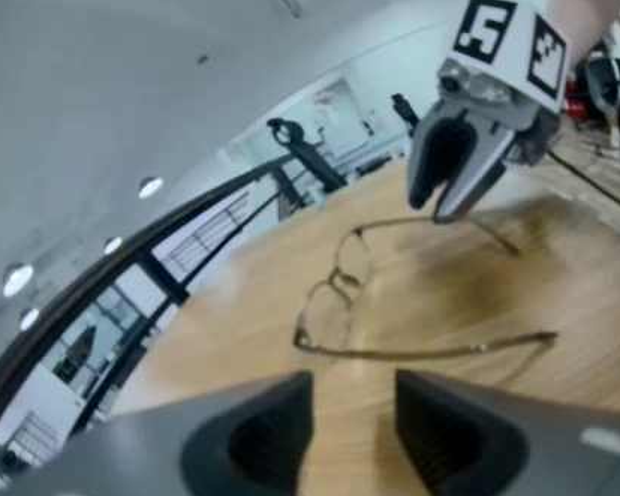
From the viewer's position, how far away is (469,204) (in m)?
0.160

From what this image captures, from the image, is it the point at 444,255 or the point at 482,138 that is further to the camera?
the point at 444,255

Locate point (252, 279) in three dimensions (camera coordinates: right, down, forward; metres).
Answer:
(-0.111, 0.059, 0.433)

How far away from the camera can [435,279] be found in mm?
167

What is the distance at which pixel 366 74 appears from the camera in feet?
12.092

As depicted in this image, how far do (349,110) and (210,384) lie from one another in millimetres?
5136

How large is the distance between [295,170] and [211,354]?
4.815 metres

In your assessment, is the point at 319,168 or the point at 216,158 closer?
the point at 319,168

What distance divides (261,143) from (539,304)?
18.066ft

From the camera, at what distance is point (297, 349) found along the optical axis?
0.198 m

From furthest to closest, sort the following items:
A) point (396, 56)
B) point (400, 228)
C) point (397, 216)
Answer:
point (396, 56) > point (397, 216) > point (400, 228)

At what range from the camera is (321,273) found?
29.2cm

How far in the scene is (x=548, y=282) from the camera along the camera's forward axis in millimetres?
97

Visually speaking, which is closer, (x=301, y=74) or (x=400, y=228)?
(x=400, y=228)

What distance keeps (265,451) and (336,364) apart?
0.323ft

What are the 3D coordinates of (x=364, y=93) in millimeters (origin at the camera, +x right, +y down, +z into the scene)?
(956, -3040, 3877)

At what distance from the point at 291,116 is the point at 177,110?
2.302 meters

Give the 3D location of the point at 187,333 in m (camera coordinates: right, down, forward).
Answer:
(-0.240, 0.160, 0.407)

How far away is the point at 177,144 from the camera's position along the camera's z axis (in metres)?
4.344

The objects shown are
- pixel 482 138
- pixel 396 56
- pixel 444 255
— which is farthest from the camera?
pixel 396 56

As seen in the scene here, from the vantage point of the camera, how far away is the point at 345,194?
57.1cm

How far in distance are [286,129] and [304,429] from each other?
1218mm

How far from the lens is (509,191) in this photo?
19.2 cm
